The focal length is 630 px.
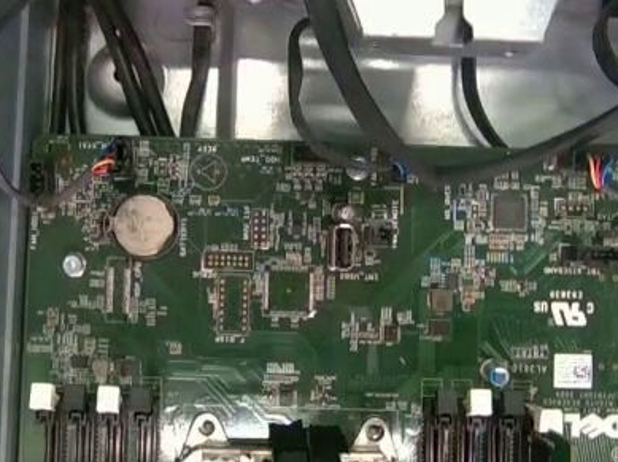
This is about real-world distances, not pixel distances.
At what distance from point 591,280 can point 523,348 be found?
0.110 ft

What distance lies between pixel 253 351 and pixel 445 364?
0.07 metres

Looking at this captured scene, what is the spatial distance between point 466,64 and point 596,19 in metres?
0.06

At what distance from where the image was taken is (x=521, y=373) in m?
0.22

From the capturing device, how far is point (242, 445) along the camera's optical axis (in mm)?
211

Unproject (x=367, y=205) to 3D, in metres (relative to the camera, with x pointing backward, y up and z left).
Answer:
(-0.217, 0.009, -0.020)

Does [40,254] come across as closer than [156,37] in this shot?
Yes

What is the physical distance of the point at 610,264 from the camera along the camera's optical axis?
22.2 cm

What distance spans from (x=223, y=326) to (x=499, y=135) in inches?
4.80

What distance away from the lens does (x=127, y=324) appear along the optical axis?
21.1 cm

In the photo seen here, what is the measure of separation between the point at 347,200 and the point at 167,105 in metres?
0.07

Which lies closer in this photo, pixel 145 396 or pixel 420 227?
pixel 145 396

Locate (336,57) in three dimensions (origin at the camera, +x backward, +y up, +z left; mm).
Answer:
(-147, 41, -6)

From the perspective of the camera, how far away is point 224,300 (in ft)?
0.70

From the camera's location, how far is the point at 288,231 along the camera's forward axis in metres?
0.21

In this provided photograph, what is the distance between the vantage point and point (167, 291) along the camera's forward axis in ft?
0.70

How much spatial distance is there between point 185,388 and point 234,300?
0.03 metres

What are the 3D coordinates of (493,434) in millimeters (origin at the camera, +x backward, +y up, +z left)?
(-213, -67, -61)

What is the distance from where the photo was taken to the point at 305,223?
21.6cm

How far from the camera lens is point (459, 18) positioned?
5.43 inches

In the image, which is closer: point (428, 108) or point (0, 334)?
point (0, 334)

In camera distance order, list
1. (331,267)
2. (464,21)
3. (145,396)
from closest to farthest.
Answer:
(464,21), (145,396), (331,267)

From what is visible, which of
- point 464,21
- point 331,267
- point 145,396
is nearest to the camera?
point 464,21
